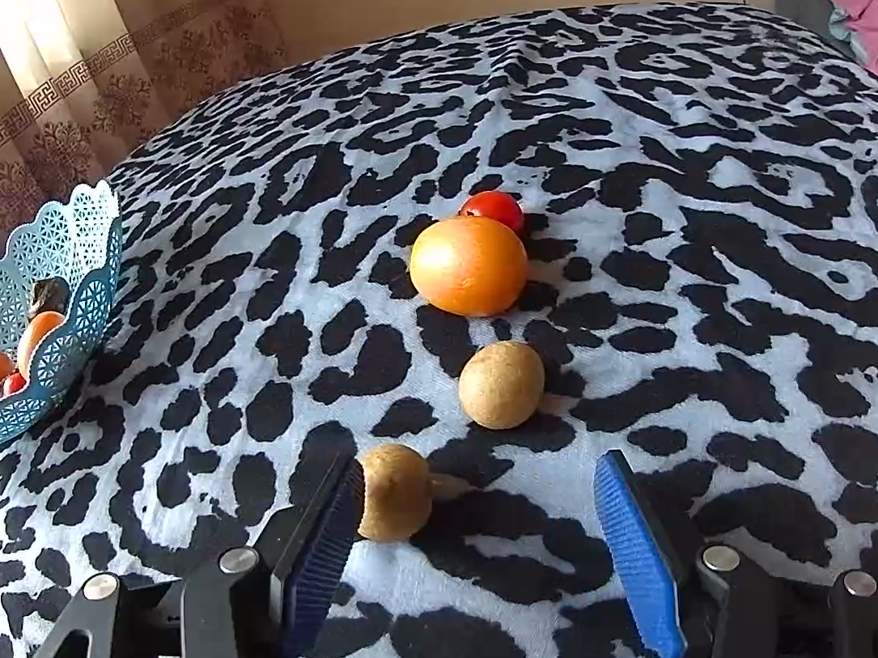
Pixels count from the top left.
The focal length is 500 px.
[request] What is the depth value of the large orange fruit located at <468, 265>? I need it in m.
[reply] 0.168 m
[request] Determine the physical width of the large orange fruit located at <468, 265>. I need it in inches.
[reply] 1.7 in
